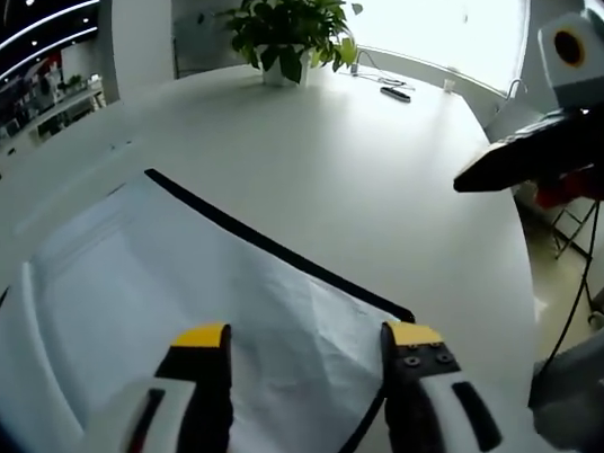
Q1. Work out how far the spot at pixel (140, 176) is from the camera's viewpoint. [m]
A1. 0.231 meters

Q2. What's the camera depth reading for the spot at pixel (424, 150)? [m]
A2. 0.335 meters

Q3. Depth reading at the spot at pixel (201, 107)? [m]
A3. 0.431 meters

Q4. What depth would a depth sensor at the camera report for the spot at pixel (425, 59)? [m]
A4. 1.479 meters

Q5. Quick one: depth of the spot at pixel (456, 334)? [m]
A5. 0.130 meters

Q6. depth from camera for the spot at pixel (187, 225)
[m]
A6. 0.177 meters

Q7. How far back from the lens is the spot at pixel (497, 325)? [m]
A7. 0.130 meters

